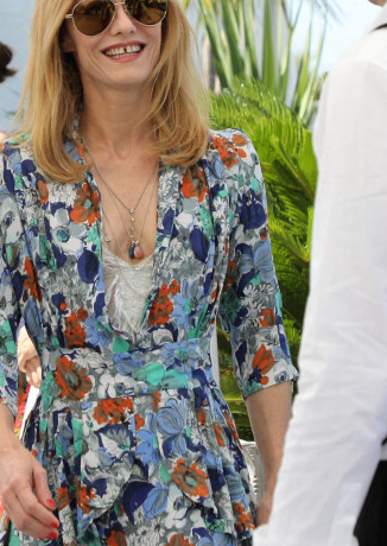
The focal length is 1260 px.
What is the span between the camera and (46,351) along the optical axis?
6.88 ft

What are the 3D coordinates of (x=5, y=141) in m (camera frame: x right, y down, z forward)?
(-0.32, -0.23, 2.18)

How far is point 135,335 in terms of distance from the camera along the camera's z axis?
6.77 ft

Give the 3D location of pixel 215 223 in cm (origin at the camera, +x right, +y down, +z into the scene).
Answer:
(4, -8, 215)

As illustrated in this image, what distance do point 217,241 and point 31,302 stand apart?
1.08ft

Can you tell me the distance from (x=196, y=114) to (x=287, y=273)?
163 cm

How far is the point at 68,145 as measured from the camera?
2.20 m

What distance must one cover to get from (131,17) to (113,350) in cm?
58

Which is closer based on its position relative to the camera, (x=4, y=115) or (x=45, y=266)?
(x=45, y=266)

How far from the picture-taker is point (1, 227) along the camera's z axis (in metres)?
2.09

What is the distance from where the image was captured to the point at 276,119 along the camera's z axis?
3820mm

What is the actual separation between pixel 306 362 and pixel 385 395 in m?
0.09

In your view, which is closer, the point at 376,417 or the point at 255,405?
the point at 376,417

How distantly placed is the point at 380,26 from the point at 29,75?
0.99 meters

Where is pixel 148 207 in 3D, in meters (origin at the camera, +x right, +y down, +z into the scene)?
(-0.08, -0.11, 2.16)

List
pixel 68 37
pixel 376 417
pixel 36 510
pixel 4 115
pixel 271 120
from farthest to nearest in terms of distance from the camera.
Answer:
pixel 4 115 → pixel 271 120 → pixel 68 37 → pixel 36 510 → pixel 376 417

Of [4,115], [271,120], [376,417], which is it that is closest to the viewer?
[376,417]

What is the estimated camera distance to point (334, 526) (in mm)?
1365

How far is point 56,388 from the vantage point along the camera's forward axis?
2.06 meters

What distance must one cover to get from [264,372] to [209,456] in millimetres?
204

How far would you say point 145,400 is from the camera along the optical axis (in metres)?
2.02

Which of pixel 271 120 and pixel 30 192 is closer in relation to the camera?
pixel 30 192

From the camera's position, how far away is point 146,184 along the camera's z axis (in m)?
2.19
